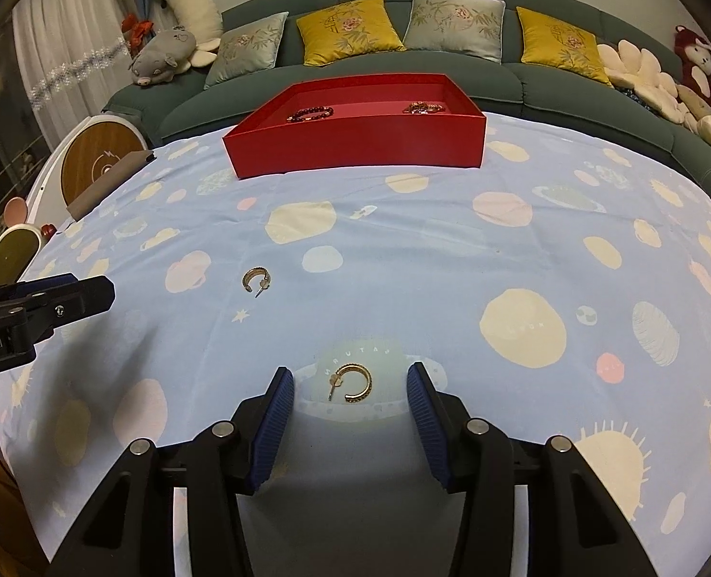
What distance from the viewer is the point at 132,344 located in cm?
15.4

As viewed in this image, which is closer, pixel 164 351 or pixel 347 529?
pixel 347 529

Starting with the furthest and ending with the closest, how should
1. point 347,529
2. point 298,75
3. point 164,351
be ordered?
point 298,75 → point 164,351 → point 347,529

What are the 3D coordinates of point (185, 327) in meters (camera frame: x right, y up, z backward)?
(-0.103, -0.023, -0.157)

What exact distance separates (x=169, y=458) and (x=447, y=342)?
12.2 centimetres

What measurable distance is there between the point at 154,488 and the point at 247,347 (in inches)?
3.81

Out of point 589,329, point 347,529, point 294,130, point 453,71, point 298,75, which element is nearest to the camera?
point 347,529

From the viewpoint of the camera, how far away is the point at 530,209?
7.39 inches

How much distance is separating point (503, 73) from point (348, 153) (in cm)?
83.6

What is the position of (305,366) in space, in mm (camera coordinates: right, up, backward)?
(-23, -36, -133)

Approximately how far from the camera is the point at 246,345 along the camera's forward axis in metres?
0.145

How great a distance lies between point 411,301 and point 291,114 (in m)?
0.375

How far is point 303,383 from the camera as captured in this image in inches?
5.04

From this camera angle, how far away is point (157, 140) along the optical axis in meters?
0.978

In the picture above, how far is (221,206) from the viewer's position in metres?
0.243

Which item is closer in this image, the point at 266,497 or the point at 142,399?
the point at 266,497

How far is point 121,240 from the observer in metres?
0.247

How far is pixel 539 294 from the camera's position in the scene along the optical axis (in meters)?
0.141

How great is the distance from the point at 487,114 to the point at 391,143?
8.52 inches

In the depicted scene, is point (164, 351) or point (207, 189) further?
point (207, 189)

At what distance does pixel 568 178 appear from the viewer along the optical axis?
0.702 ft

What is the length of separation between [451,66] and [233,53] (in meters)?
1.009

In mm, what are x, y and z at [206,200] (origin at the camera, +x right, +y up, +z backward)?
(-148, 89, -258)
